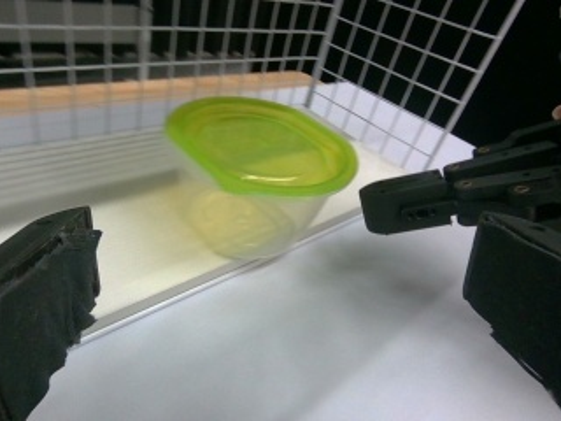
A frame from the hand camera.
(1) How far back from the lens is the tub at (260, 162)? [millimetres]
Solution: About 220 mm
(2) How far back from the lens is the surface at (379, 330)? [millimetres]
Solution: About 229 mm
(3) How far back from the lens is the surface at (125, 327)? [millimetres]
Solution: About 183 mm
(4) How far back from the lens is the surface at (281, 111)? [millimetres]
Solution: About 250 mm
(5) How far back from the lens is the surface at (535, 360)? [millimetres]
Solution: About 78 mm
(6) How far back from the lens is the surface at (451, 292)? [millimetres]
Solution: About 275 mm
